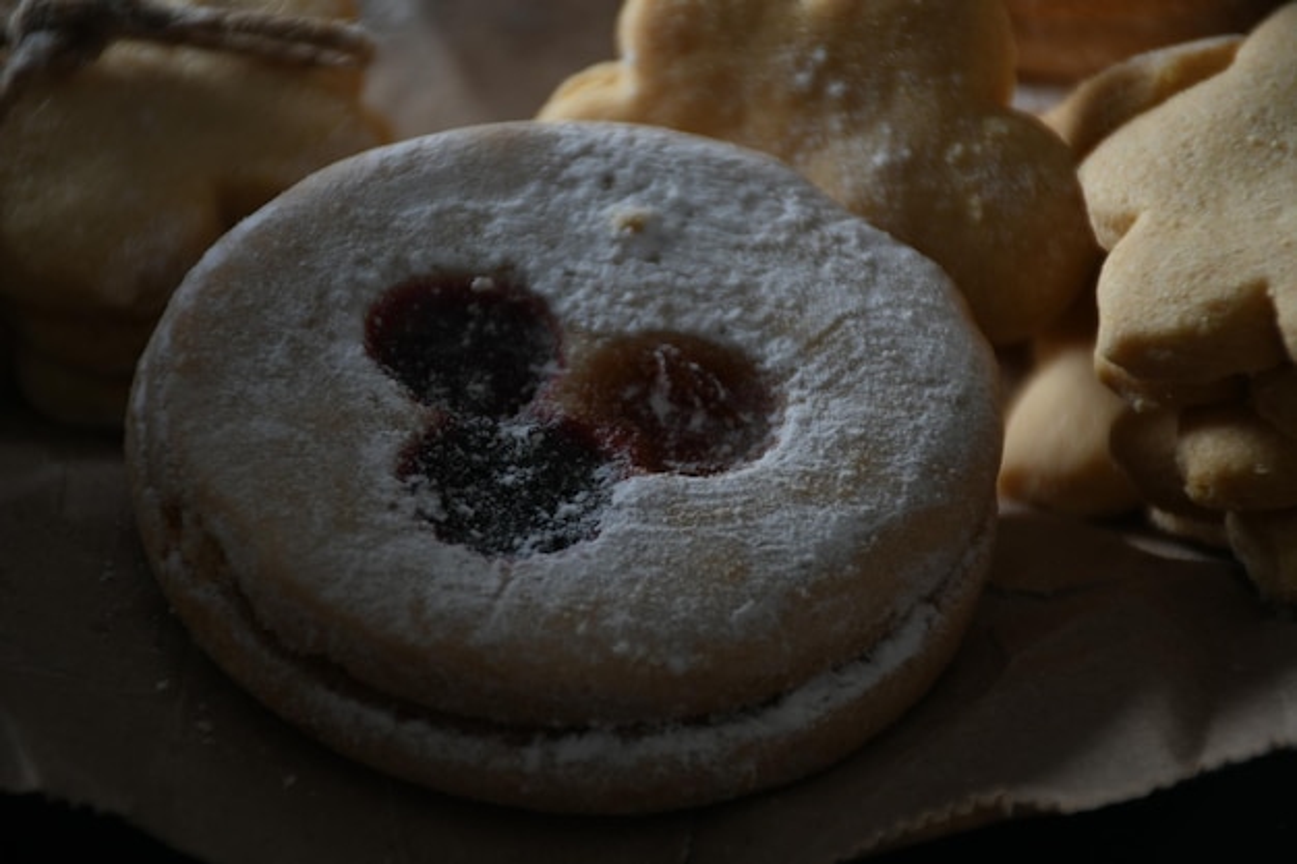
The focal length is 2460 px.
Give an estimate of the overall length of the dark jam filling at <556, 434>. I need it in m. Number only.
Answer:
0.031
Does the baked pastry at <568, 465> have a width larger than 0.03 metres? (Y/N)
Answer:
Y
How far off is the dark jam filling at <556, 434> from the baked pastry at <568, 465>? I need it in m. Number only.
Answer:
0.003
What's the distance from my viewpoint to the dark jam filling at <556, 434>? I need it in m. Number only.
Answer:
0.182
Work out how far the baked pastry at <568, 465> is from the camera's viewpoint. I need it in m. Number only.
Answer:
0.180
